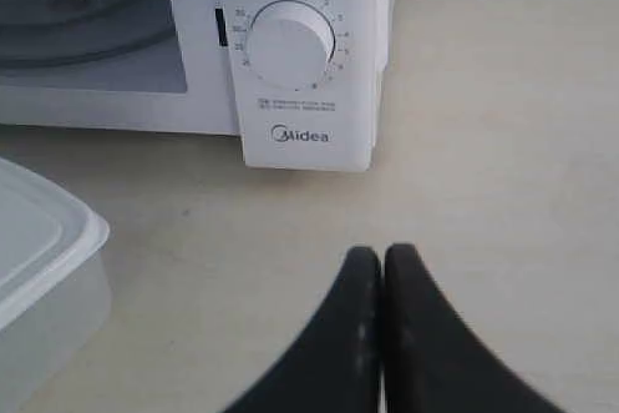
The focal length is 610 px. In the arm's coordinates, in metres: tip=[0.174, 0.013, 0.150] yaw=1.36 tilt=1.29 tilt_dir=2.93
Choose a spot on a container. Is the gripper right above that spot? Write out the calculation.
Container: pixel (30, 270)
Spot straight below the gripper: below the image
Error right in the image ≈ -0.150 m
Error up in the image ≈ 0.103 m
Image right, in the arm's axes = (cos(yaw), sin(yaw)) = (cos(1.36), sin(1.36)) = (0.209, 0.978)
Image up, in the arm's axes = (-sin(yaw), cos(yaw)) = (-0.978, 0.209)
Move = error right × image right + error up × image up = -0.150 × (0.209, 0.978) + 0.103 × (-0.978, 0.209) = (-0.132, -0.125) m
New position = tip + move = (0.174, 0.013) + (-0.132, -0.125) = (0.042, -0.112) m
Distance to move = √((-0.132)² + (-0.125)²) = 0.182 m
Lined up (within 0.02 m)? 0.182 ≥ 0.02, so no
